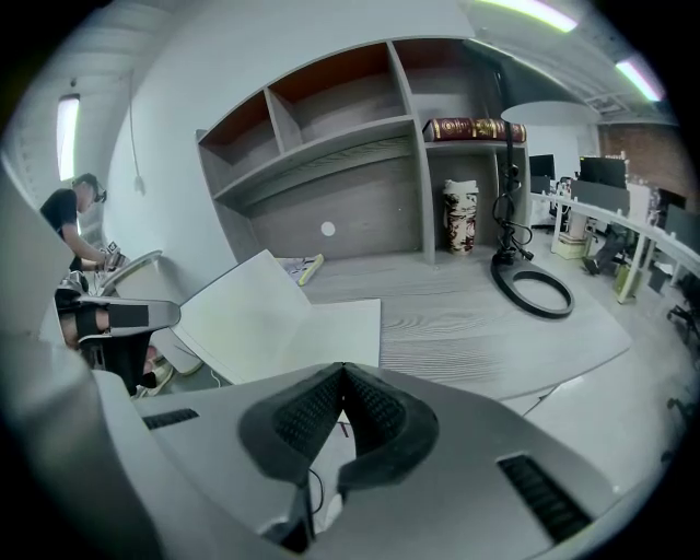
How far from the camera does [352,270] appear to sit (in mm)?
460

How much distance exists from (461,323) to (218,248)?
0.847 metres

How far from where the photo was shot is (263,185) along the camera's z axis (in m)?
0.475

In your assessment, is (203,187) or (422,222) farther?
(203,187)

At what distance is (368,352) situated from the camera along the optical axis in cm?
20.9

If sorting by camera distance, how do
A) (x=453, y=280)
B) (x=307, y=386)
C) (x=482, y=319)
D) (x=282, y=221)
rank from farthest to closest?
(x=282, y=221) → (x=453, y=280) → (x=482, y=319) → (x=307, y=386)

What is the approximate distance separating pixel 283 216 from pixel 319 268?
0.236m

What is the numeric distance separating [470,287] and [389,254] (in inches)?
10.91

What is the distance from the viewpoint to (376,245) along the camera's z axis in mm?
527

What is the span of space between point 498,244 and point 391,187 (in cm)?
36.5

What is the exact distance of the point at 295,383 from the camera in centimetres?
7.7

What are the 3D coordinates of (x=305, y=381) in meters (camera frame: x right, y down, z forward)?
(-0.022, 0.053, 0.081)

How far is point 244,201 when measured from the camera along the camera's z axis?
52.2 cm

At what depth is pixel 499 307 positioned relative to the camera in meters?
0.207

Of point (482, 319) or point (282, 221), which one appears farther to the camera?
point (282, 221)

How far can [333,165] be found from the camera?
410 millimetres

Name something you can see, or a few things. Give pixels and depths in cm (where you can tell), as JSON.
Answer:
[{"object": "flat page", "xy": [327, 335], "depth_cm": 25.7}, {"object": "raised cover", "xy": [246, 318]}]

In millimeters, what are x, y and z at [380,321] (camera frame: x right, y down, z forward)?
(54, 60, 259)
